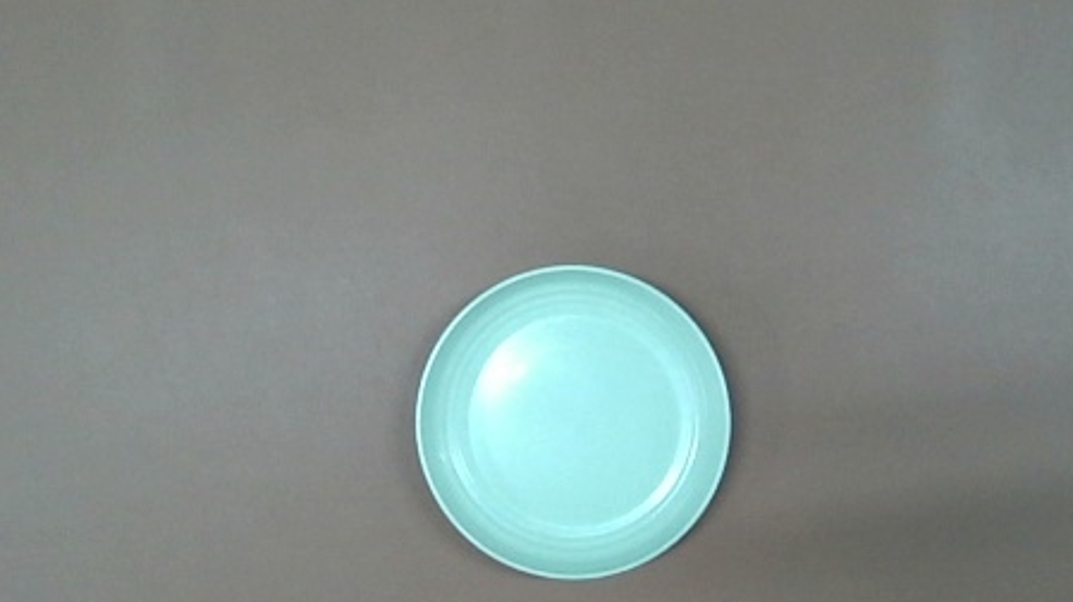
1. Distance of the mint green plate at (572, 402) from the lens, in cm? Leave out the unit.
60.7
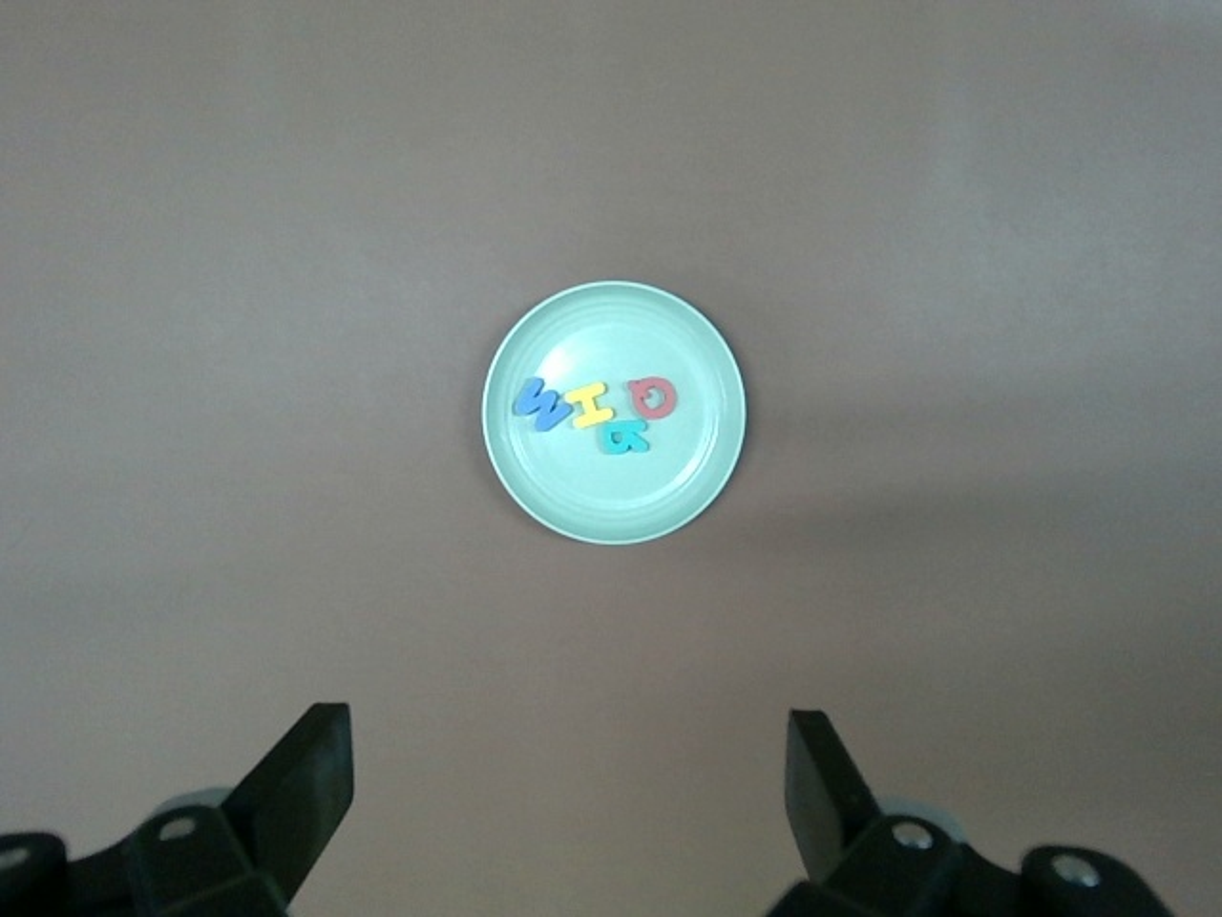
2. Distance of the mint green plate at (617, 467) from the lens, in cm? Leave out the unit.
58.6
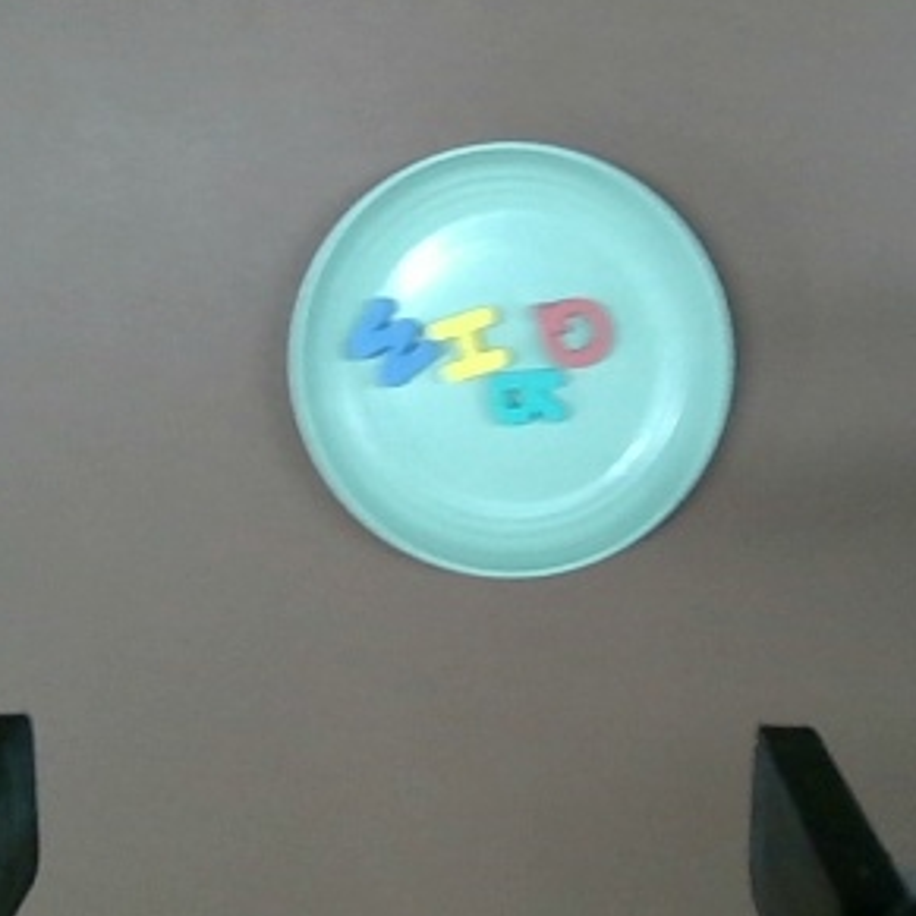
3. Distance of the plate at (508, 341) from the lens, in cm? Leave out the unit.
57.6
